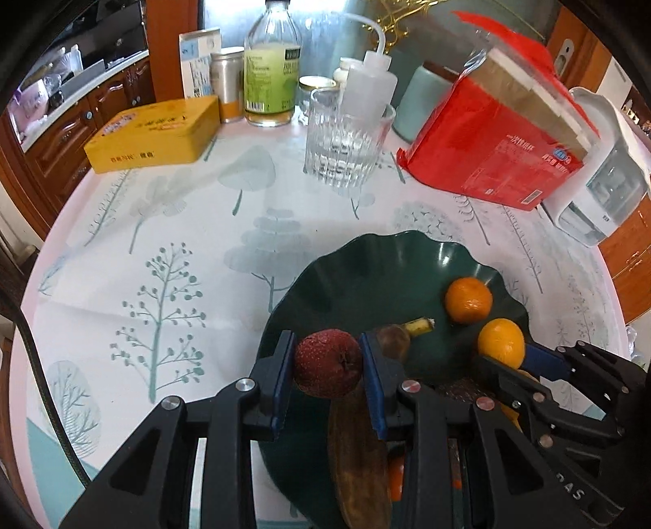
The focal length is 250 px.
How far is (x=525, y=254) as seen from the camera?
10.30 inches

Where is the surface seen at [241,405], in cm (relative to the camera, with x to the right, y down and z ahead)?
(-2.7, 4.1, 7.0)

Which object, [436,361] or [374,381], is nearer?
[374,381]

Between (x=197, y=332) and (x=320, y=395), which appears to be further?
(x=197, y=332)

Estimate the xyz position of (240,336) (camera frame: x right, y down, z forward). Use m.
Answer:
(-0.058, 0.042, 0.162)

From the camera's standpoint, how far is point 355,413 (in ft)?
0.382

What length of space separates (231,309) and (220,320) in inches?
0.47

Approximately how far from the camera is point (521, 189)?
0.263 m

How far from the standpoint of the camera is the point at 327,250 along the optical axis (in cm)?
20.8

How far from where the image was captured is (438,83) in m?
0.237

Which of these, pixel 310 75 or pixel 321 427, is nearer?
pixel 321 427

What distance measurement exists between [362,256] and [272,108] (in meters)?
0.242

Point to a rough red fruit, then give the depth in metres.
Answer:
(327, 363), 0.098 metres

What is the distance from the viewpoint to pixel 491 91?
0.463ft

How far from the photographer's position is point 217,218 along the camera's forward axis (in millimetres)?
207

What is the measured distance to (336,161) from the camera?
0.750 feet

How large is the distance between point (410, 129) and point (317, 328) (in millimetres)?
325

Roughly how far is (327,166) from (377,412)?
0.736ft
